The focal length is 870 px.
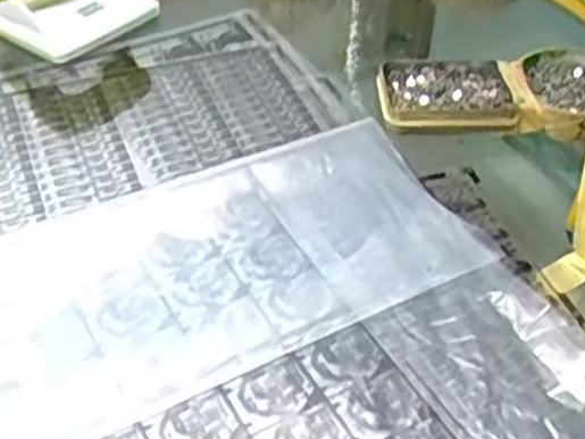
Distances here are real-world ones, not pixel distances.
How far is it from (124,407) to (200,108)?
24.2cm

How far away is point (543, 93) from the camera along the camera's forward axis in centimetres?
59.1

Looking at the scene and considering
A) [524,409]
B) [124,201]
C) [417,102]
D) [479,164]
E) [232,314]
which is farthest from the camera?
[479,164]

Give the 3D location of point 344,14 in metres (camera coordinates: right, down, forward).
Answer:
(0.049, -0.192, 0.817)

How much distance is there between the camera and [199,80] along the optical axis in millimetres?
605

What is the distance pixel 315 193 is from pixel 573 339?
17.0 centimetres

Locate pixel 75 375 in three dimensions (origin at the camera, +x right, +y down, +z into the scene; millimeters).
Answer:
(-100, 73, 409)

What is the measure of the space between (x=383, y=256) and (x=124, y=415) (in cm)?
16.1

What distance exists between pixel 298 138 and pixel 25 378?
9.07 inches

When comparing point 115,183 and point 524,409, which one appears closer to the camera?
point 524,409

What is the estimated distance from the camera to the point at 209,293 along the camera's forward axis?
45.0 centimetres

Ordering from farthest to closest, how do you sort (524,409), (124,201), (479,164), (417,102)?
1. (479,164)
2. (417,102)
3. (124,201)
4. (524,409)

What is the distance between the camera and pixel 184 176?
1.717ft

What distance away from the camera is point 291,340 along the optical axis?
1.385ft

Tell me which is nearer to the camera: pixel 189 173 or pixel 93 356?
pixel 93 356

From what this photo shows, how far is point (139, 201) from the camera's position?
1.649ft

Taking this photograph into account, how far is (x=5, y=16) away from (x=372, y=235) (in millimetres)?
327

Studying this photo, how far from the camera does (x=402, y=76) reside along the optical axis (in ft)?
1.98

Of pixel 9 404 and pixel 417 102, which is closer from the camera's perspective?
pixel 9 404

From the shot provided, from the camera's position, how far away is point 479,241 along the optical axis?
0.48 m

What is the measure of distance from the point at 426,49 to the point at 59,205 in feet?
1.81

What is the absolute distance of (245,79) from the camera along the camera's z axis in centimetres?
60.6

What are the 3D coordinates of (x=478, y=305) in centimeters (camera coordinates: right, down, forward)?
(9.7, 4.5, 44.6)
